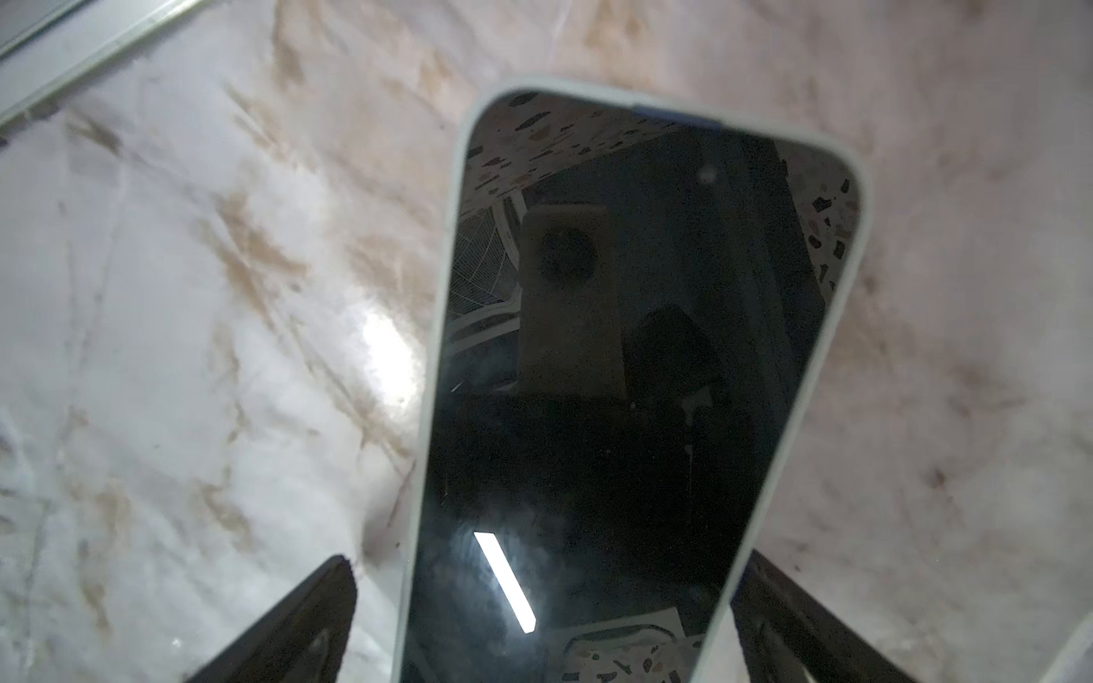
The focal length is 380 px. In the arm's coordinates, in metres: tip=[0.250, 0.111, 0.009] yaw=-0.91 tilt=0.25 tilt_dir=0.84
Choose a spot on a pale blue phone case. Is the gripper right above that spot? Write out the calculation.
Pale blue phone case: at (440, 330)
Where the gripper would land: (536, 582)
Gap right in the picture ~ -0.022 m
Gap up in the picture ~ 0.056 m
Picture right, in the arm's axes = (cos(yaw), sin(yaw)) = (cos(-0.91), sin(-0.91)) = (0.614, -0.790)
Picture up, in the arm's axes = (-sin(yaw), cos(yaw)) = (0.790, 0.614)
Move = gap right * picture right + gap up * picture up = -0.022 * (0.614, -0.790) + 0.056 * (0.790, 0.614) = (0.031, 0.052) m
Target = tip + move = (0.250, 0.111) + (0.031, 0.052) = (0.281, 0.163) m
Length of the move = sqrt(0.031**2 + 0.052**2) = 0.061 m
Lined up (within 0.02 m)? 0.061 >= 0.02, so no
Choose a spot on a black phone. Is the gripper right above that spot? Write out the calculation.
Black phone: at (621, 354)
Where the gripper would land: (536, 582)
Gap right in the picture ~ 0.018 m
Gap up in the picture ~ 0.054 m
Picture right, in the arm's axes = (cos(yaw), sin(yaw)) = (cos(-0.91), sin(-0.91)) = (0.614, -0.790)
Picture up, in the arm's axes = (-sin(yaw), cos(yaw)) = (0.790, 0.614)
Move = gap right * picture right + gap up * picture up = 0.018 * (0.614, -0.790) + 0.054 * (0.790, 0.614) = (0.054, 0.019) m
Target = tip + move = (0.250, 0.111) + (0.054, 0.019) = (0.304, 0.130) m
Length of the move = sqrt(0.054**2 + 0.019**2) = 0.057 m
Lined up (within 0.02 m)? 0.057 >= 0.02, so no
